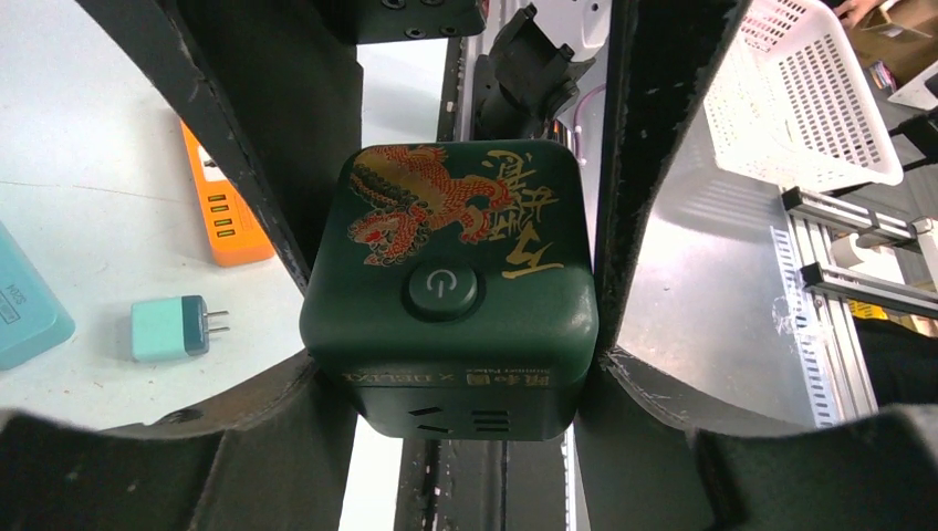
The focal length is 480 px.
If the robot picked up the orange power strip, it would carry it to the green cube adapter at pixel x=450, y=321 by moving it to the right in the frame.
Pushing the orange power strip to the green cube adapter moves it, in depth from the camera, closer
